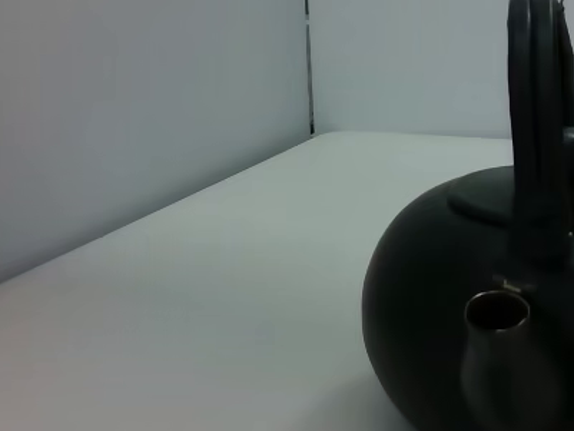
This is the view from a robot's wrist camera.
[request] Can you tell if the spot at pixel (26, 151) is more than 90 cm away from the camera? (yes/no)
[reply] no
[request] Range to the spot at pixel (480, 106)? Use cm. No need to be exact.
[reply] 77
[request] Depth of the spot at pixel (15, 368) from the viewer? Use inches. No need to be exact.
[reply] 16
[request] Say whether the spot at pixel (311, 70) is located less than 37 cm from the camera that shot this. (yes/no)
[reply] no
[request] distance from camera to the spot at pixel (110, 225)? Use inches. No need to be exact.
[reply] 23
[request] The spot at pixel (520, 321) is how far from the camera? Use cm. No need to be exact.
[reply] 21
